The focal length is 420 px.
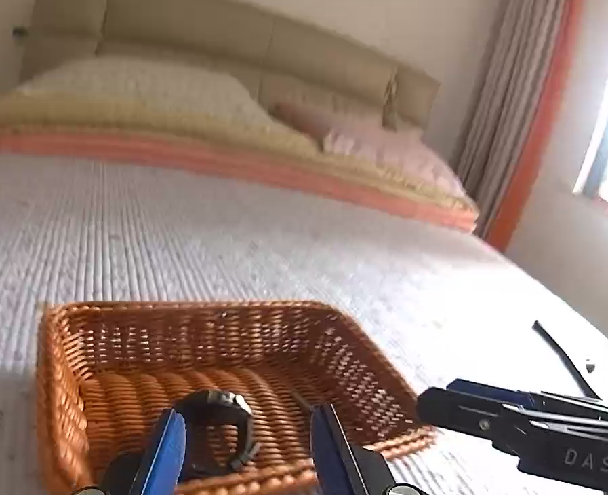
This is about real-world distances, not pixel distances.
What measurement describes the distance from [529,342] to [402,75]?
156.1cm

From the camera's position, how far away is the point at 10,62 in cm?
130.8

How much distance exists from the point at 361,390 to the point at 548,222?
2.03m

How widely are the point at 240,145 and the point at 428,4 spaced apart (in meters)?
1.57

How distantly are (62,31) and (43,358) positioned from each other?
5.068ft

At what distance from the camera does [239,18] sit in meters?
1.51

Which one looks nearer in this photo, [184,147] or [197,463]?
[197,463]

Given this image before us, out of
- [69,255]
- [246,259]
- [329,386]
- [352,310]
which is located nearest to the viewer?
[329,386]

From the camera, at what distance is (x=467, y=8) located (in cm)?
201.9

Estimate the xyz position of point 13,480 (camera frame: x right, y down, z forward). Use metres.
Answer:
(-0.185, 0.144, 0.187)

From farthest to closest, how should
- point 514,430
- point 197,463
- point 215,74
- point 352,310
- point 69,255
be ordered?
point 215,74, point 352,310, point 69,255, point 197,463, point 514,430

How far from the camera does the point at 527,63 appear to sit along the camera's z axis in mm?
1918

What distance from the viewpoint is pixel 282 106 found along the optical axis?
1.54 metres

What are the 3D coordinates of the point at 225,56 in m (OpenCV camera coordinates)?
(-0.289, -0.778, 1.543)

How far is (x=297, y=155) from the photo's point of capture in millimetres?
1223

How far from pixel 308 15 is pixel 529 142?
1268 millimetres

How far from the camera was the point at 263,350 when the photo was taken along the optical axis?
1.257ft

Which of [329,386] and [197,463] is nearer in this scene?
[197,463]

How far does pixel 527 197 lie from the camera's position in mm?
2052

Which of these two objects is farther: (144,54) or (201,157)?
(144,54)

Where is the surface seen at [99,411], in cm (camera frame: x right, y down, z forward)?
(-14.9, 11.7, 26.2)

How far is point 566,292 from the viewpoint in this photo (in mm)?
1775

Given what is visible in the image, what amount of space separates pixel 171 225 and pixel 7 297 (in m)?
0.34
